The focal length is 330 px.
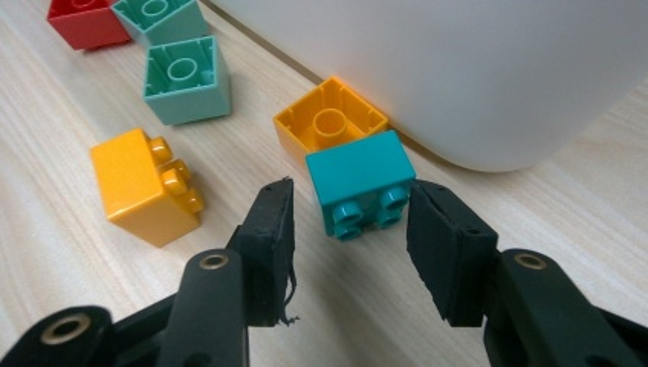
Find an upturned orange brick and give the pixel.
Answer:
[329, 127]

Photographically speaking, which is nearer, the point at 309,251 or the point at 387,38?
the point at 387,38

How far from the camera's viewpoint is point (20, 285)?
127 mm

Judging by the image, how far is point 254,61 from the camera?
0.173 metres

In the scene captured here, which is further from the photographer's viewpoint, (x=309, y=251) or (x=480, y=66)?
(x=309, y=251)

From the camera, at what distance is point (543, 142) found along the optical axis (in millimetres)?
106

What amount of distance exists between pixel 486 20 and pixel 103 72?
18.7 cm

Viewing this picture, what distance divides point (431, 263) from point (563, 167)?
93mm

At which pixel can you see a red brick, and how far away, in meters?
(84,19), 0.167 meters

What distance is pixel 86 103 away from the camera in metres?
0.168

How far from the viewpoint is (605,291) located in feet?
0.372

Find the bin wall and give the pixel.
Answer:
[459,69]

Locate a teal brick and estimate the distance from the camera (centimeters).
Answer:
[359,179], 9.0 centimeters

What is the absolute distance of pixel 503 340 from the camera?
6.4cm

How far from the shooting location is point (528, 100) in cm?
8.9

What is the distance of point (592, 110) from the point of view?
93 mm

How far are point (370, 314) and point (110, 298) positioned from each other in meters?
0.096

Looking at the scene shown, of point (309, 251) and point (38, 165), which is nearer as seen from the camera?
point (309, 251)

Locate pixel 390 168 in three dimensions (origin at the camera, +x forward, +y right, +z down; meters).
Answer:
(0.090, 0.018, -0.004)

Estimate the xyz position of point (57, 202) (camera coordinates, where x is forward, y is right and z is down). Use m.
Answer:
(0.142, -0.115, 0.009)

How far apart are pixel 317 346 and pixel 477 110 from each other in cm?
9.1
